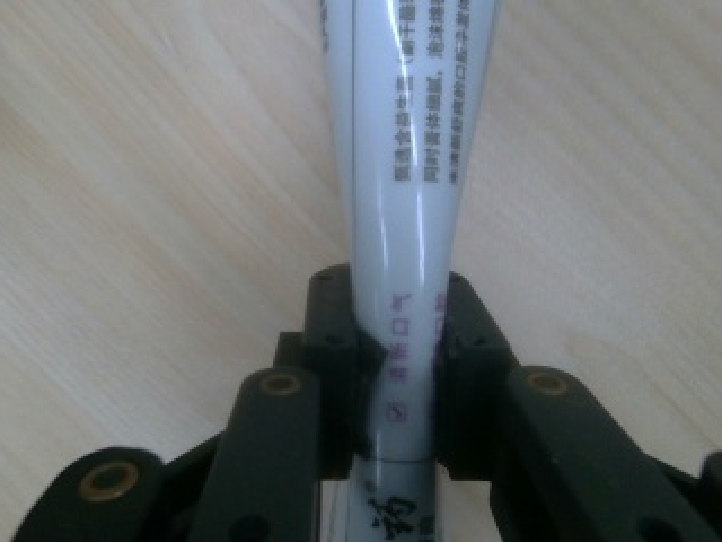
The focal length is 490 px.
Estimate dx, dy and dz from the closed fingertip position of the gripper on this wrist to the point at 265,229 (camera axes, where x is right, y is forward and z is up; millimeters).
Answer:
(-30, 24, 18)

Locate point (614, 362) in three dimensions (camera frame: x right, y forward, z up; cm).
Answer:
(7.1, 14.2, -2.6)

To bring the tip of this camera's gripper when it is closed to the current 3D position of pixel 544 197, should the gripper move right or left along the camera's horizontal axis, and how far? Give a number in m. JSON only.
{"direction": "right", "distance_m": 0.047}

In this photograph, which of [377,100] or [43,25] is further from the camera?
[43,25]

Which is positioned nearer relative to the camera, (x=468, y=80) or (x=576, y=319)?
(x=468, y=80)

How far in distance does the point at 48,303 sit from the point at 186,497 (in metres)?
0.106

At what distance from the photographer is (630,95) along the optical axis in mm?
136

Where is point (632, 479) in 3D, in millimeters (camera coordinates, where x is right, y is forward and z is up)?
(29, 53, -22)

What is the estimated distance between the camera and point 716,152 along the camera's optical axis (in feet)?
0.451

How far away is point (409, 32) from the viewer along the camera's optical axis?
0.071 metres

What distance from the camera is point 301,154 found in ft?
0.445

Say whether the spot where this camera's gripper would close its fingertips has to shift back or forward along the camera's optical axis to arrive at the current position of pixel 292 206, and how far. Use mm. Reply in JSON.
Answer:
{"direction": "forward", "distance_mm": 24}

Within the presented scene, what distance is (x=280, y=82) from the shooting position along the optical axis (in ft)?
0.440

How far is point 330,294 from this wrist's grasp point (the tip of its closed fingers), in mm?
26

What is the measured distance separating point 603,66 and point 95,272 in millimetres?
153

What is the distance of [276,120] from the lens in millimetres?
135

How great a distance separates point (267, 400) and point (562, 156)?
0.361 ft

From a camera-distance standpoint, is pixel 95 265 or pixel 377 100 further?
pixel 95 265

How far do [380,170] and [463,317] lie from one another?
2.8 centimetres

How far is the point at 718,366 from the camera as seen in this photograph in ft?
0.466

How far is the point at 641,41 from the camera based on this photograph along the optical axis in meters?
0.136

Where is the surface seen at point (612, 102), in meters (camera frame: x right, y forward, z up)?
(0.068, 0.136, 0.046)

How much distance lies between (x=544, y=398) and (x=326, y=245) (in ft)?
0.269

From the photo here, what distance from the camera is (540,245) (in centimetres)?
13.9

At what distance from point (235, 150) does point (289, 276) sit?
0.126 feet
